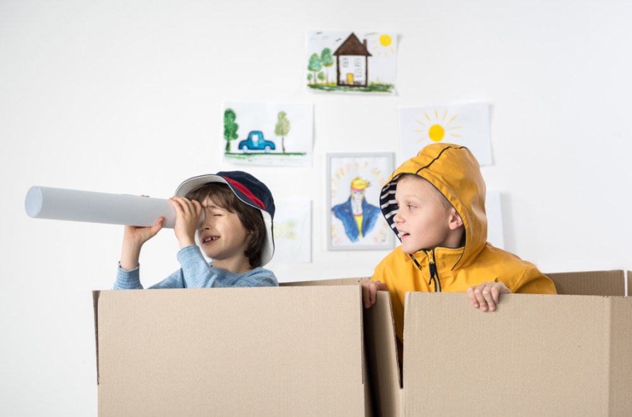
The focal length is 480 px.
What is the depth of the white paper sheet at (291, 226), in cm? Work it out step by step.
Edges: (291, 198), (290, 262)
True span: about 22.0 cm
Apparent span = sqrt((291 - 290)^2 + (262 - 198)^2) = 64 px
Distance from the camera = focal length * true span / apparent span = 480 * 22.0 / 64 = 165.0 cm
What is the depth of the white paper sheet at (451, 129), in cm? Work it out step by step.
Edges: (399, 133), (491, 133)
True span: about 32.0 cm
Apparent span = 491 - 399 = 92 px
Distance from the camera = focal length * true span / apparent span = 480 * 32.0 / 92 = 167.0 cm
